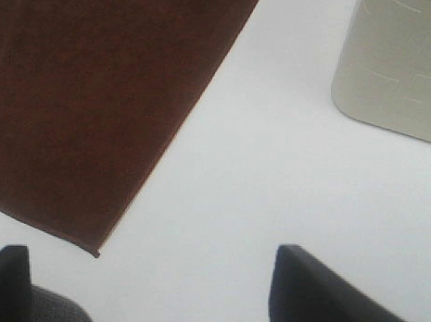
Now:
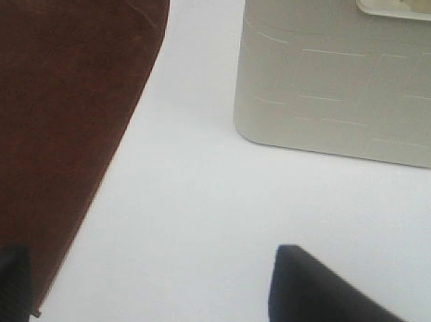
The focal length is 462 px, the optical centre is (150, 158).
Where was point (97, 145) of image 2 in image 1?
[178, 94]
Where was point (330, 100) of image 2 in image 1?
out of view
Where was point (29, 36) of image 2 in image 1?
out of view
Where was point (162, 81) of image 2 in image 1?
[257, 34]
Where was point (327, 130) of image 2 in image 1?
out of view
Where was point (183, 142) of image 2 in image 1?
[269, 104]
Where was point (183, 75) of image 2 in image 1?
[282, 30]
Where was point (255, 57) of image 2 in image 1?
[375, 23]
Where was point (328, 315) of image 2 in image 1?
on the gripper
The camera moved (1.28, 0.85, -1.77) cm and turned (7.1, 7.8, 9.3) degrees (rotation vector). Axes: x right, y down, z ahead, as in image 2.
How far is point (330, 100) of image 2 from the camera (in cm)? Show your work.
In image 1: out of view, so can't triangulate
Depth ≈ 39.6 cm
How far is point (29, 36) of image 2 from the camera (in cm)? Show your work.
In image 1: out of view, so can't triangulate
Depth ≈ 57.8 cm
